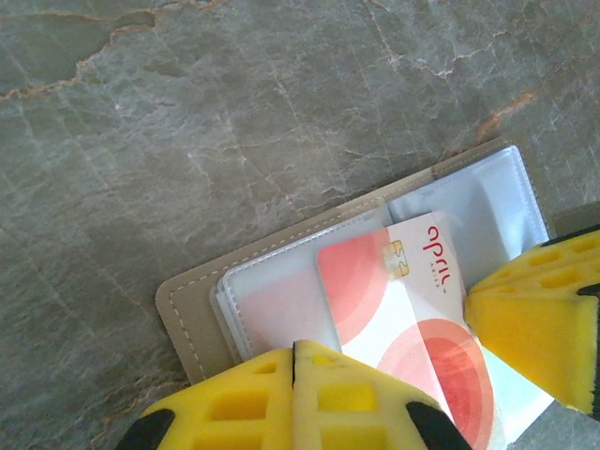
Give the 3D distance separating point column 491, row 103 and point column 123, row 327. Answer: 6.6 in
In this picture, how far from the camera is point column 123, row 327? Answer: 3.4 in
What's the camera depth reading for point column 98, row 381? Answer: 3.2 in
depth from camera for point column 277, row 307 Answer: 4.0 in
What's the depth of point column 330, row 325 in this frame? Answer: 4.1 in
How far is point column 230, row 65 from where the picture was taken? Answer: 4.2 in
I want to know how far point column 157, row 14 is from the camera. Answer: 3.8 in
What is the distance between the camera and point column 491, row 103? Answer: 6.3 in
